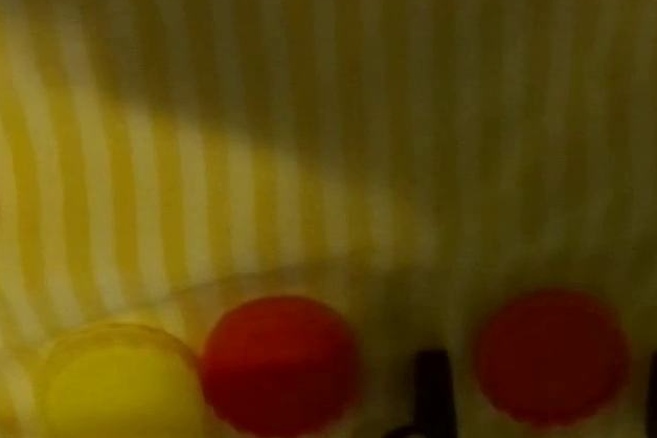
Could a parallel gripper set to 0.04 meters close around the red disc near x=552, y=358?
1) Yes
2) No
1) Yes
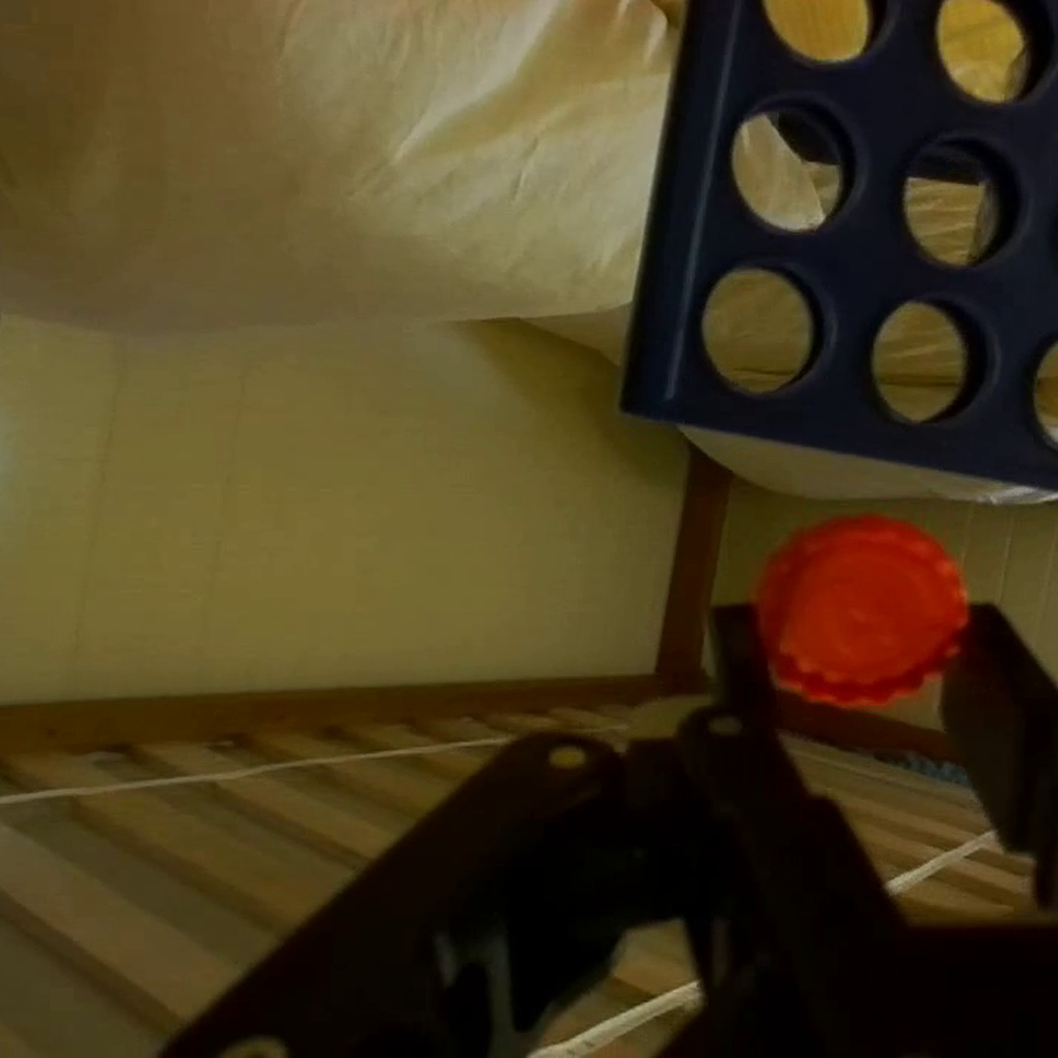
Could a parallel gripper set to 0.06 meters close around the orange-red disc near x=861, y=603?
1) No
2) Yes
2) Yes
